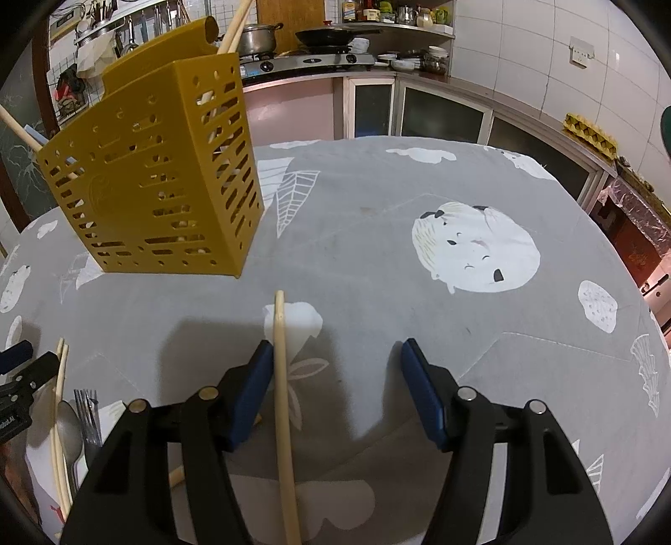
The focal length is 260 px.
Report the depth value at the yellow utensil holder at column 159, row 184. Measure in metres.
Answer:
It's roughly 0.105 m from the lens.
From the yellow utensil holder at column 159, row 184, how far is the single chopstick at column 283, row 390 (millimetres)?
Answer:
Close to 121 mm.
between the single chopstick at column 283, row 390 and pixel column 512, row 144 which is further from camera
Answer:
Looks like pixel column 512, row 144.
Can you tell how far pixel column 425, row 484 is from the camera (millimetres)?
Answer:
Close to 80 mm.
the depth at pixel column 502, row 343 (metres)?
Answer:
That's 0.120 m.
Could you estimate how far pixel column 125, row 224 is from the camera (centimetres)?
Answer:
12.4 cm or so.
